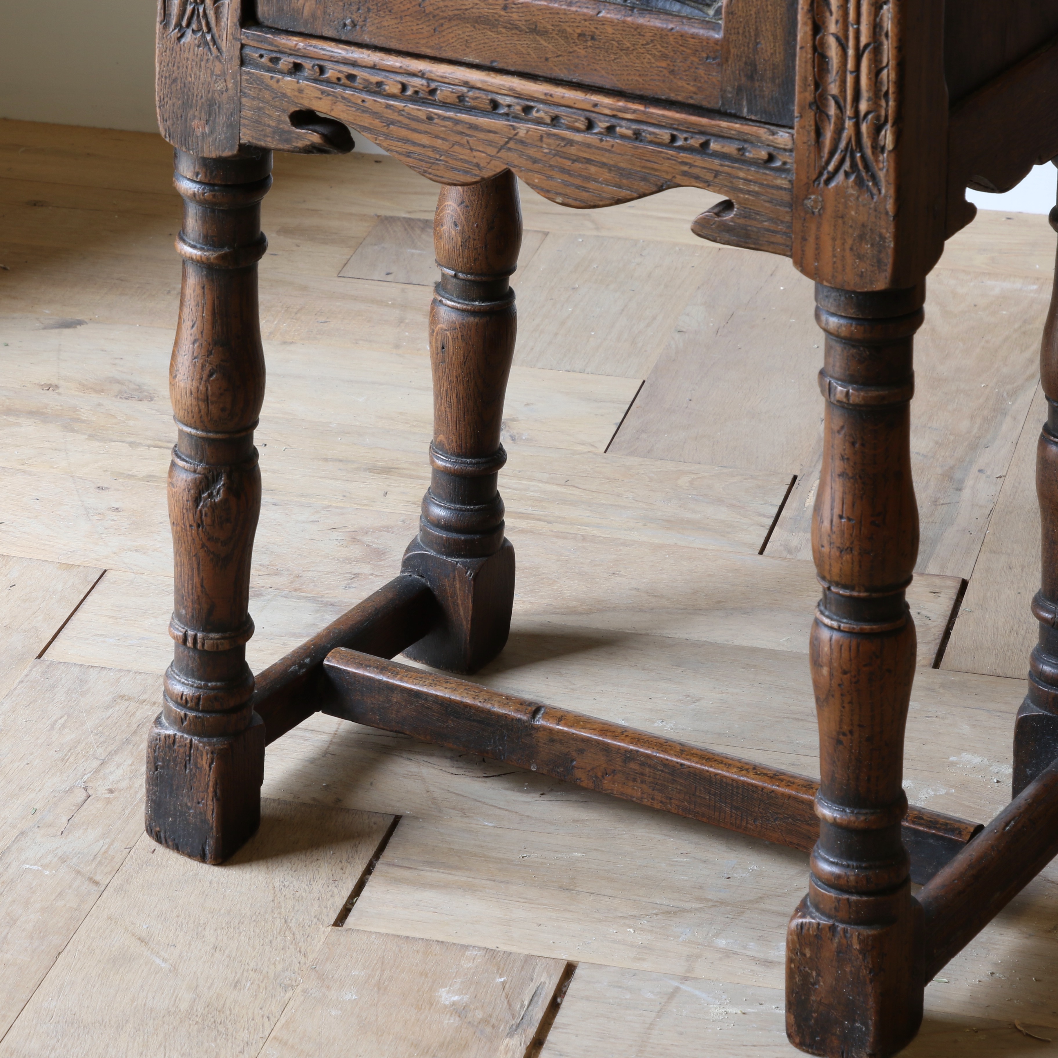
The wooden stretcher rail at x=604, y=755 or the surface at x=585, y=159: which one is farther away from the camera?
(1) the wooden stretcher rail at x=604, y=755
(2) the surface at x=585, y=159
(1) the wooden stretcher rail at x=604, y=755
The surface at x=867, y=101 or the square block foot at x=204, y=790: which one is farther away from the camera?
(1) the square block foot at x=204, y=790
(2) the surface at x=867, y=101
(1) the square block foot at x=204, y=790
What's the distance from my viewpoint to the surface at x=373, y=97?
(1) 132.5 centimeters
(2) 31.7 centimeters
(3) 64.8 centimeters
(1) 132.5 centimeters
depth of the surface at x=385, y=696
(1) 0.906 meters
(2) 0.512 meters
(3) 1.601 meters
(3) 1.601 meters
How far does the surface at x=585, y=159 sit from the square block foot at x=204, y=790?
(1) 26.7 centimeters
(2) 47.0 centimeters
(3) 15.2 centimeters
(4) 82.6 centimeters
(2) 47.0 centimeters
